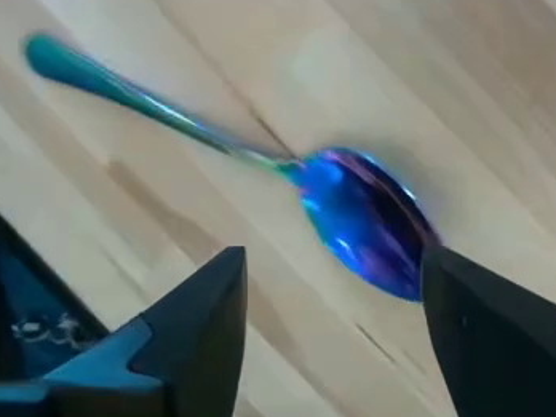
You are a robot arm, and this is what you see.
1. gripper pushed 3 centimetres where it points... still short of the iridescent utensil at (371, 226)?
yes
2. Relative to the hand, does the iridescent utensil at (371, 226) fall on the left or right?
right
